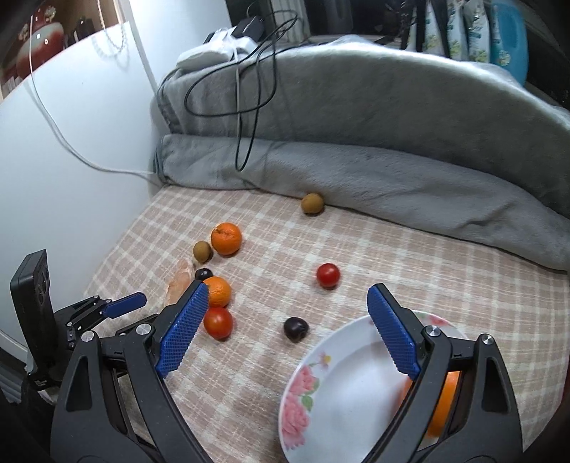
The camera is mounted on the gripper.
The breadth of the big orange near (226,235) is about 1.6 inches.
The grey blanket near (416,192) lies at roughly 9.3 inches from the camera.
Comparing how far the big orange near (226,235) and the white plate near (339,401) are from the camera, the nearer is the white plate.
